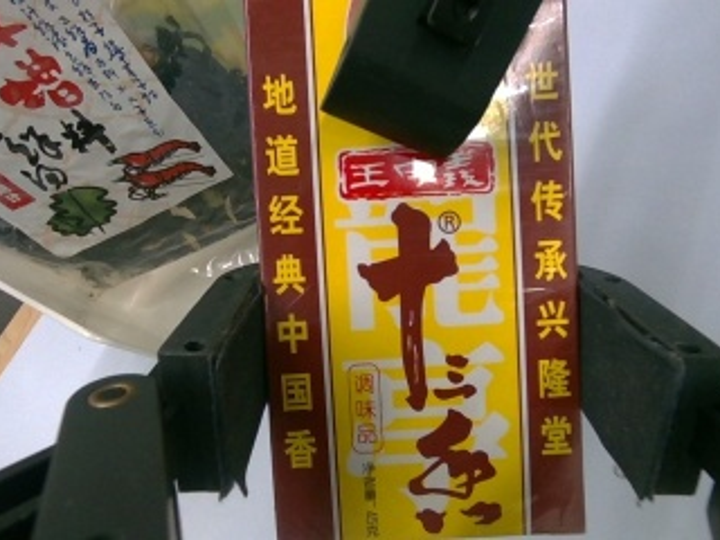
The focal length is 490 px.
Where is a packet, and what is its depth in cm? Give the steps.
Location: (419, 244)
Edge pixels: (264, 273), (575, 260)
Span in the image = √((575 - 264)² + (273 - 260)²) = 311 px
Actual span ≈ 5.2 cm
Depth = focal length · actual span / span in the image = 490 · 5.2 / 311 = 8.2 cm
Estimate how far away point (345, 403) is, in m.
0.08
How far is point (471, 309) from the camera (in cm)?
8.2
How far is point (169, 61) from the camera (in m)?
0.19
